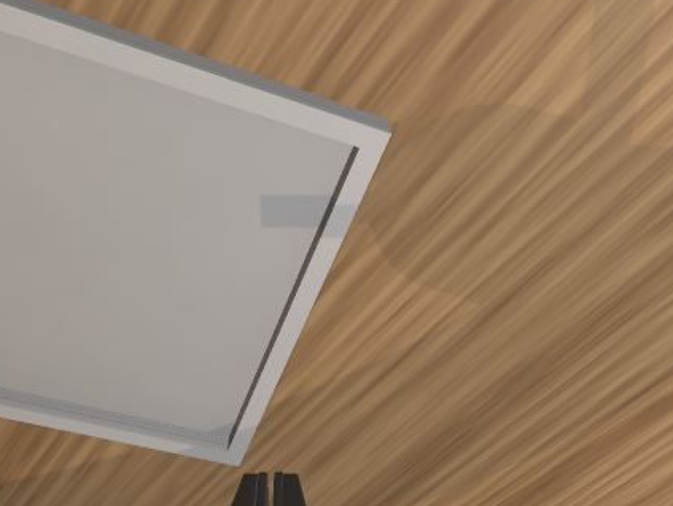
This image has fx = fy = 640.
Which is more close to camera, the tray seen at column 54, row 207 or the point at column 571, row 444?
tray seen at column 54, row 207
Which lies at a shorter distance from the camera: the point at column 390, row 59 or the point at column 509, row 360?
point at column 390, row 59
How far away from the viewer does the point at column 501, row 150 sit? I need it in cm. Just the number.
21.6
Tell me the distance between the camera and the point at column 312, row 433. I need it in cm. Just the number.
29.1
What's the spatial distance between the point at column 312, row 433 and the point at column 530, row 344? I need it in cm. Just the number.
10.3
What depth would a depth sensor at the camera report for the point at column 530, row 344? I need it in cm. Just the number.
26.6
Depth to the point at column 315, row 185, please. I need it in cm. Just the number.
21.6
